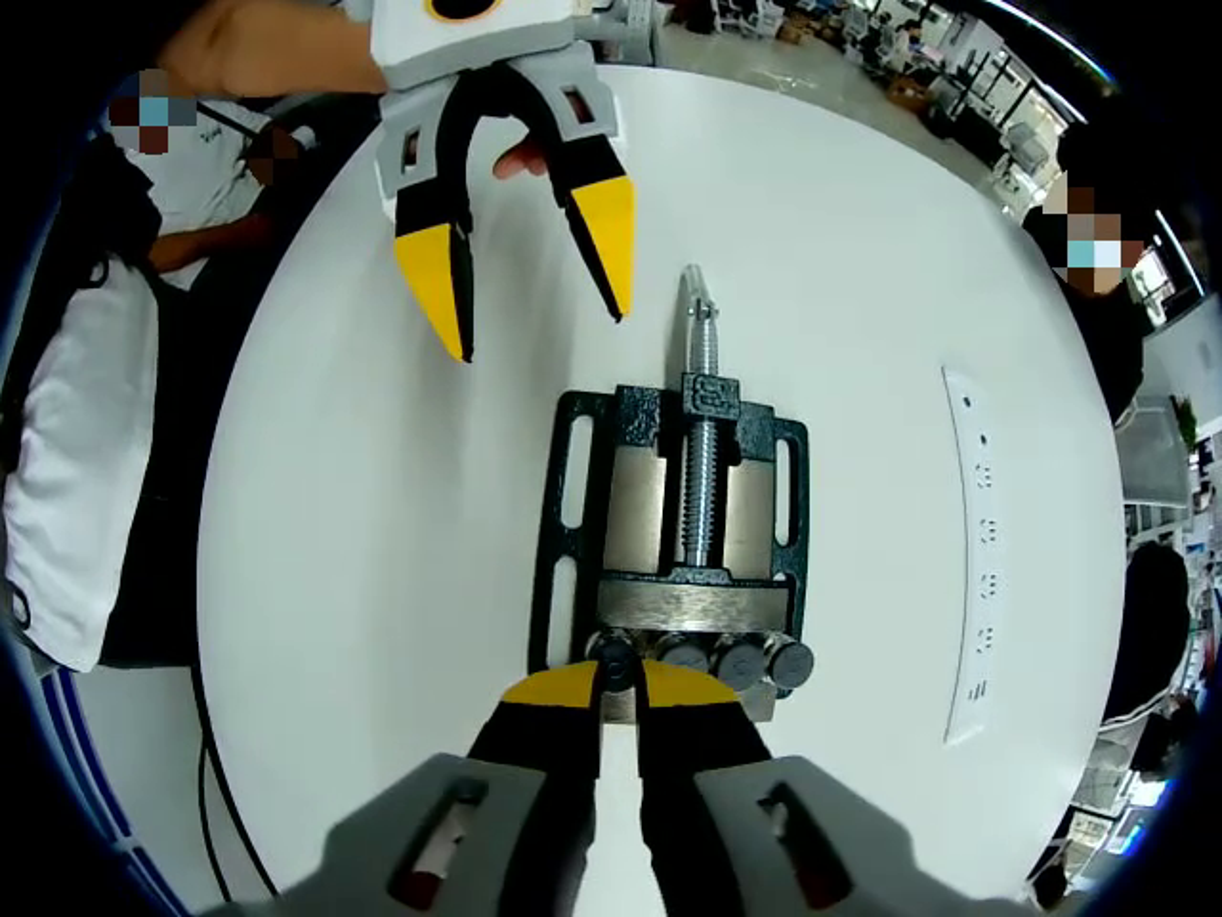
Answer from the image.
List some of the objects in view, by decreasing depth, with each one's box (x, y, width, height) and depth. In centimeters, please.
- black cylindrical knob: [764, 634, 51, 56]; 13.0 cm
- black cylindrical knob: [653, 632, 57, 40]; 13.0 cm
- black cylindrical knob: [712, 634, 54, 58]; 12.9 cm
- black cylindrical knob: [588, 630, 50, 63]; 12.6 cm

